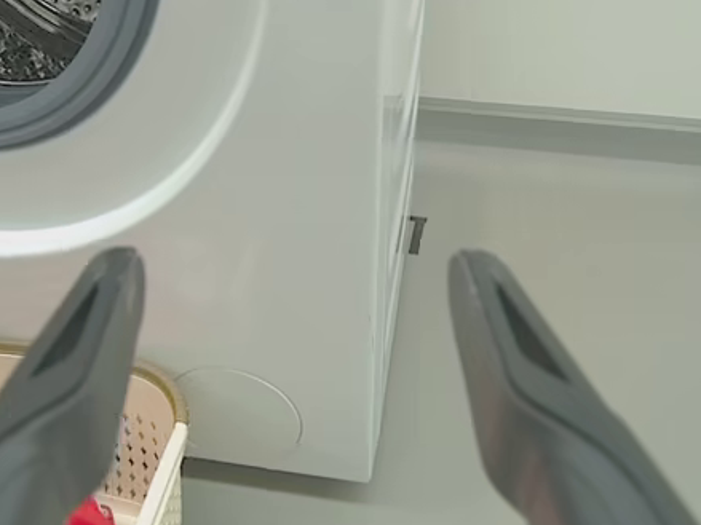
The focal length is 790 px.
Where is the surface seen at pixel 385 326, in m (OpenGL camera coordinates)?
(0.023, -0.047, -0.600)

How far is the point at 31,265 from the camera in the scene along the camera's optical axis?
0.486 metres

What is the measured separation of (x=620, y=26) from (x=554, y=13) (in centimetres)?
7.5

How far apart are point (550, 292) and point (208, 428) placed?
39.2 centimetres

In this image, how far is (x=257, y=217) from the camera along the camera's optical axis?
44.7 centimetres

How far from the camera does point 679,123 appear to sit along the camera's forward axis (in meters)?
0.982

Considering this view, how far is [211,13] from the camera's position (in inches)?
15.34

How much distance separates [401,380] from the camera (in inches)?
27.64

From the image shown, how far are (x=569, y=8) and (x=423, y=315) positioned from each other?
40.7 centimetres

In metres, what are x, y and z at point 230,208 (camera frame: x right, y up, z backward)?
(-0.070, 0.030, -0.444)

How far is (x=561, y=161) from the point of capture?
1.013m

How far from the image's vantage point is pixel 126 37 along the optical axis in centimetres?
40.0

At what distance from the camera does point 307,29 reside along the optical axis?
37.4 centimetres

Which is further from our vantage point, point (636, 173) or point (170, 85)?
point (636, 173)

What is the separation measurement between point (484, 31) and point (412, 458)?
53.3cm

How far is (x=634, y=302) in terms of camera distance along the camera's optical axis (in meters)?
0.800

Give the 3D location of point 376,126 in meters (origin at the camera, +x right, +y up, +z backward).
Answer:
(0.011, 0.070, -0.406)

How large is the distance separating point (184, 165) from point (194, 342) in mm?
131

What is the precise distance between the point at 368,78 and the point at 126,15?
0.130 meters
